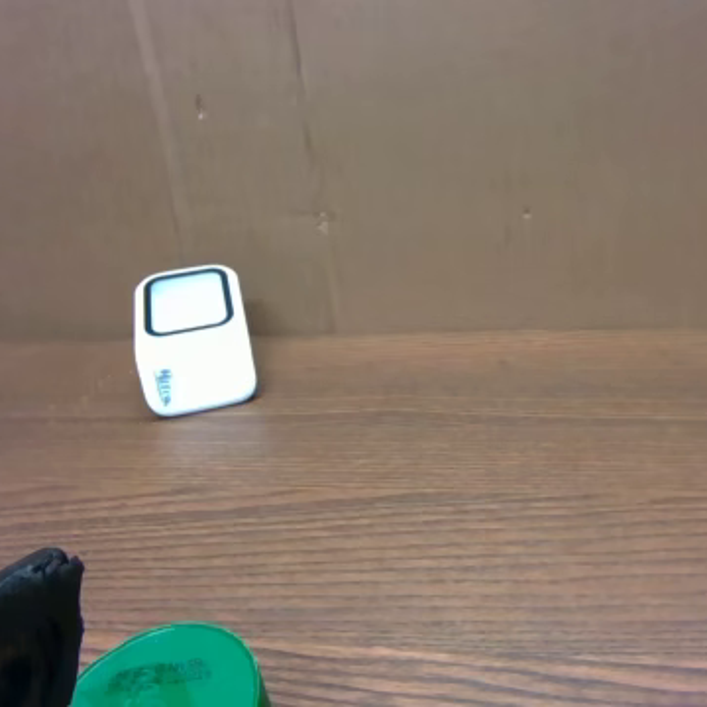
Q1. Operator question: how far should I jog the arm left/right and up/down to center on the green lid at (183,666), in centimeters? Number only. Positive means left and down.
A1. [+7.7, +10.9]

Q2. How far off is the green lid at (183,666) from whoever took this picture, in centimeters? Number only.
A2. 20.7

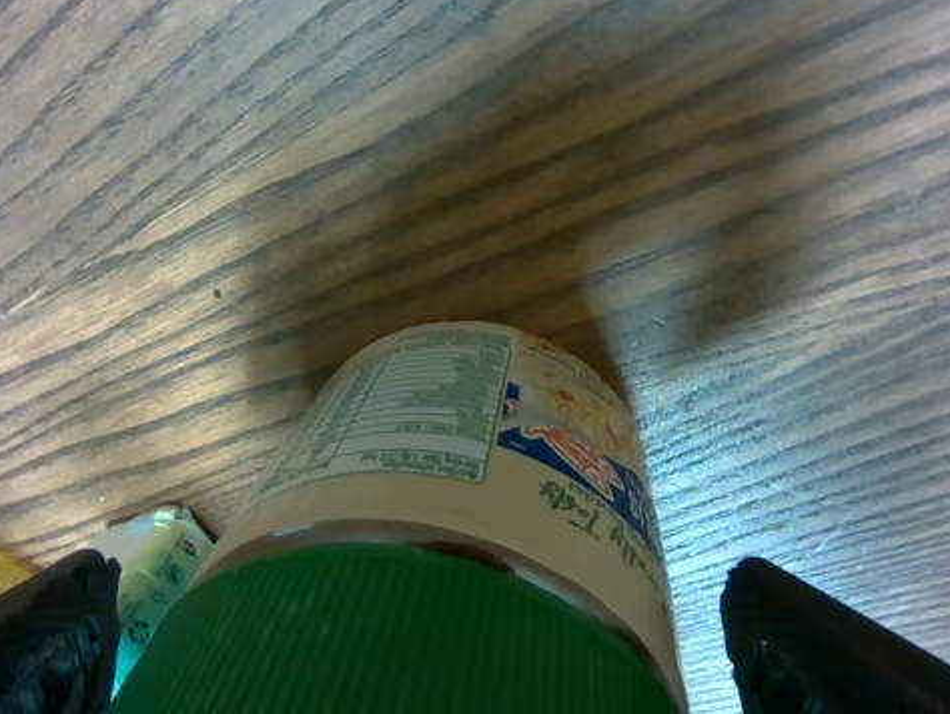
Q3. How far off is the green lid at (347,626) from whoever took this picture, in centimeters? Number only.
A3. 6.2

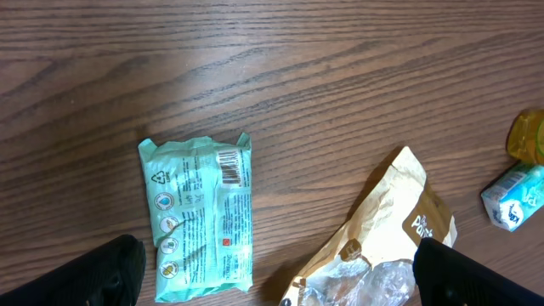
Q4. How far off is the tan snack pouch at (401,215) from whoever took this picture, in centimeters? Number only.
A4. 25.5

